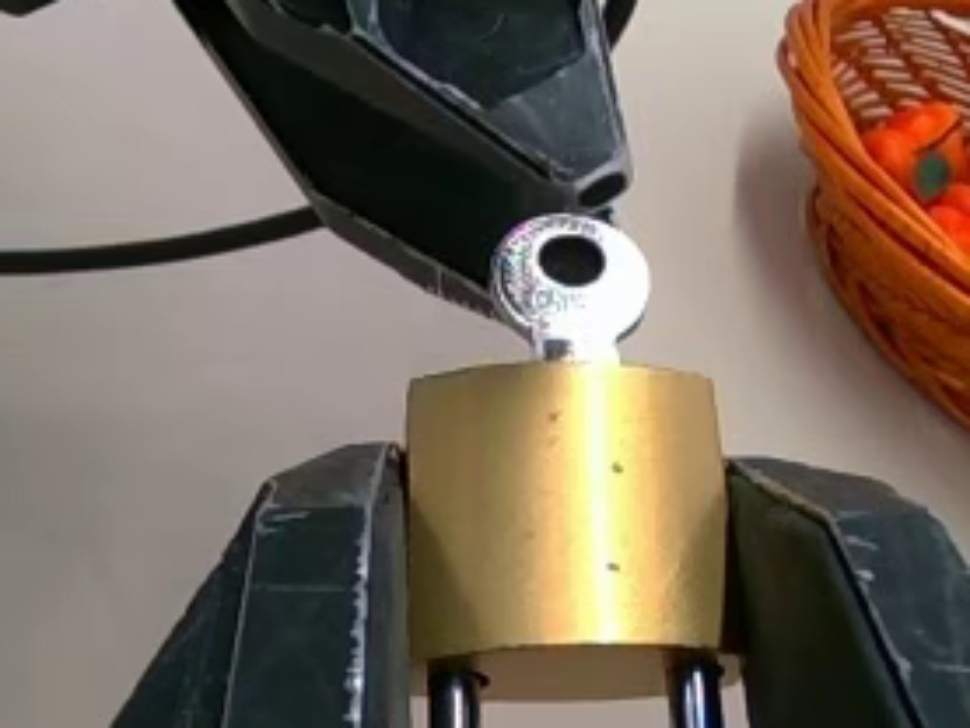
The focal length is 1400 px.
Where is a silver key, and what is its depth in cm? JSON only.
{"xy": [569, 274], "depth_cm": 10.7}
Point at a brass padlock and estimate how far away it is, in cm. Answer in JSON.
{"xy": [569, 484], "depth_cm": 9.8}
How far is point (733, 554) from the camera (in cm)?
10.3
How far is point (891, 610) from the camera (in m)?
0.076
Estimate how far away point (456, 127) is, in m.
0.103
